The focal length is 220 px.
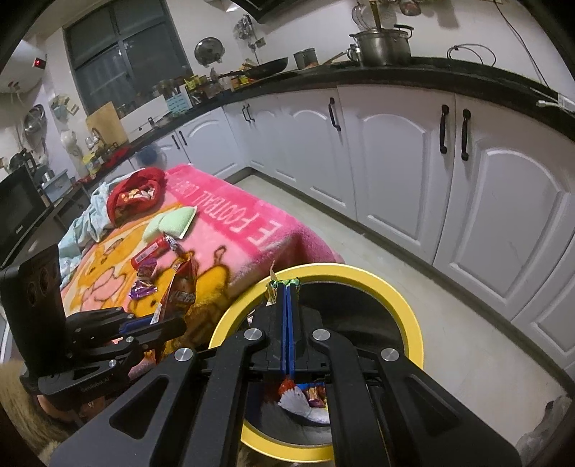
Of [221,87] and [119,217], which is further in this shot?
[221,87]

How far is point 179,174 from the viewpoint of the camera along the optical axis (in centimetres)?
74.0

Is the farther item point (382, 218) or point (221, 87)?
point (221, 87)

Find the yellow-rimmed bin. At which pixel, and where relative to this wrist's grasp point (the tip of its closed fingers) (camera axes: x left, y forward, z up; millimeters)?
(403, 305), offset (-142, 104, -50)

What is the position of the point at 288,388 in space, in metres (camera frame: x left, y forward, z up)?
(-0.004, 0.355, -0.297)

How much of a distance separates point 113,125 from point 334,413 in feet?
7.706

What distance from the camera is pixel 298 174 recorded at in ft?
3.920

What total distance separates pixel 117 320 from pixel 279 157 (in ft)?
4.098

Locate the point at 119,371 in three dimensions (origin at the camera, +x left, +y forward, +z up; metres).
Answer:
(0.111, 0.094, -0.091)

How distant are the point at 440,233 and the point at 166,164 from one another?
5.654 ft

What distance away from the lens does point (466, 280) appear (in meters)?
0.539

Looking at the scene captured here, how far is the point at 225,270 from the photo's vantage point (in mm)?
302

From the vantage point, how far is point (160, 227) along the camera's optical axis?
0.396m

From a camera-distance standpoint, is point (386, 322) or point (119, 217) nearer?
point (386, 322)

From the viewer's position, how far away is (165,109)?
1.631 metres

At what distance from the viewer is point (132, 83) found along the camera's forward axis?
137.0 cm

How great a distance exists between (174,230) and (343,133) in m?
0.629

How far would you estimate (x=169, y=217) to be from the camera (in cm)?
40.8
